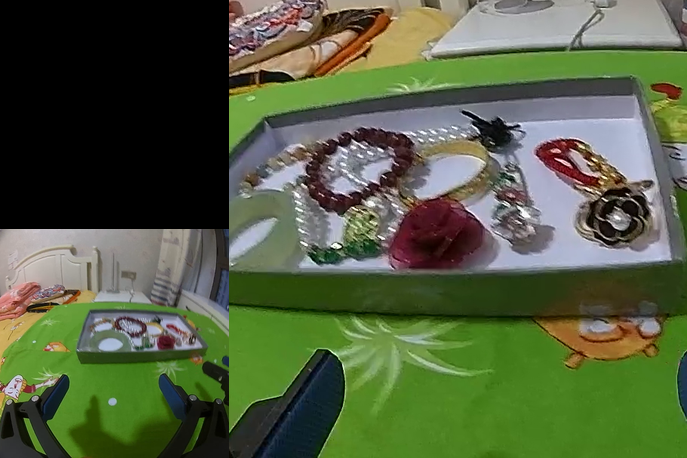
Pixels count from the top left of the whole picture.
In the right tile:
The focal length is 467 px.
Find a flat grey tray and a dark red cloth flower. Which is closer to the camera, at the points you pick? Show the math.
Flat grey tray: at (433, 295), depth ≈ 19.0 cm
Dark red cloth flower: at (437, 231), depth ≈ 21.3 cm
Comparison: 19.0 < 21.3
Closer to the camera: flat grey tray
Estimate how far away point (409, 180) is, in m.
0.28
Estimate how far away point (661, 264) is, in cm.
16.8
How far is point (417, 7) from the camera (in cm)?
121.5
